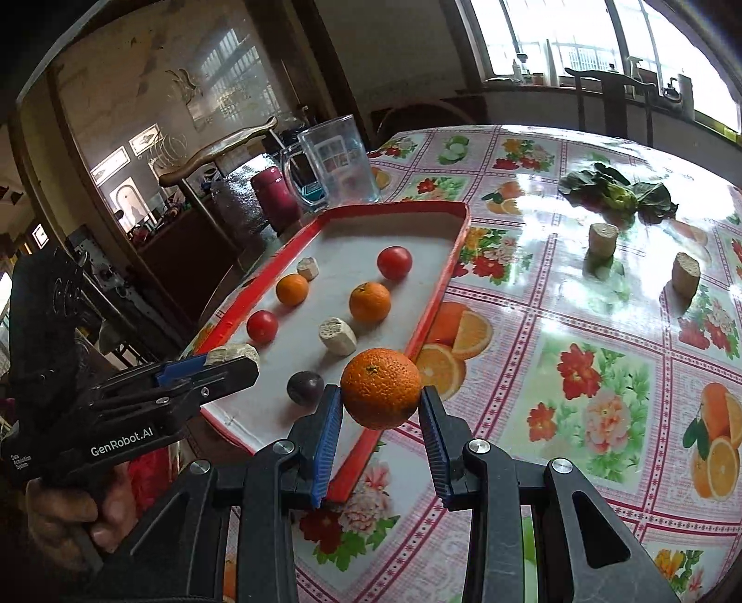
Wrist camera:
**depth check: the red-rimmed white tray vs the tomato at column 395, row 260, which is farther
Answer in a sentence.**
It would be the red-rimmed white tray.

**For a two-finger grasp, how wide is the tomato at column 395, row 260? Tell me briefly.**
Probably around 0.032 m.

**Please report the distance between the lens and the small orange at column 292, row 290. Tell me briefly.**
Roughly 0.277 m from the viewpoint.

